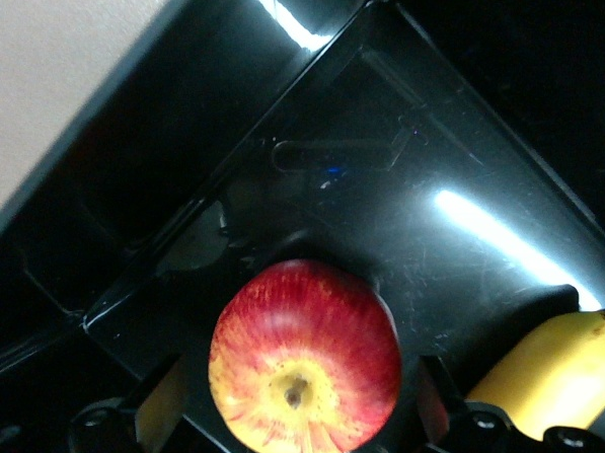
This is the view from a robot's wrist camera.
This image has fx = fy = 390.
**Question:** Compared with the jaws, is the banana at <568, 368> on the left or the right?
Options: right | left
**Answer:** right

